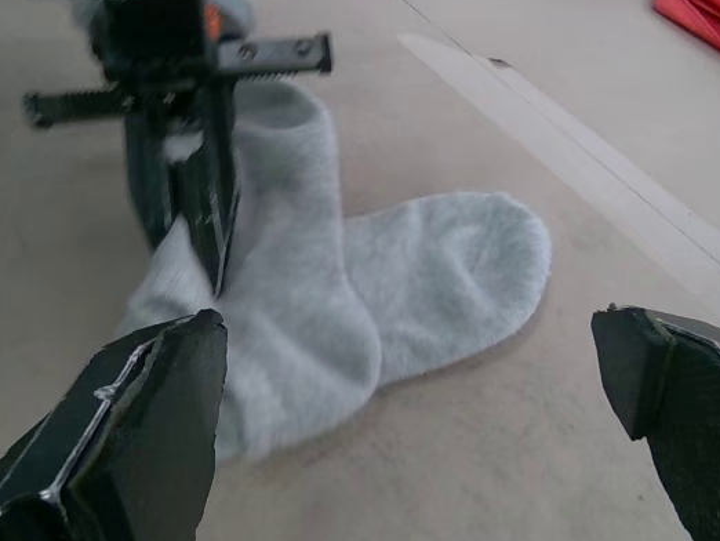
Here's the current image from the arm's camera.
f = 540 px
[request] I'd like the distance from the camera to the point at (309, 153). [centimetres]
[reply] 25.1 cm.
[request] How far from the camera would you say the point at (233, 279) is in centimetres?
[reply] 20.1 cm.
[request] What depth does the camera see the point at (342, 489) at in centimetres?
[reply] 16.2 cm.
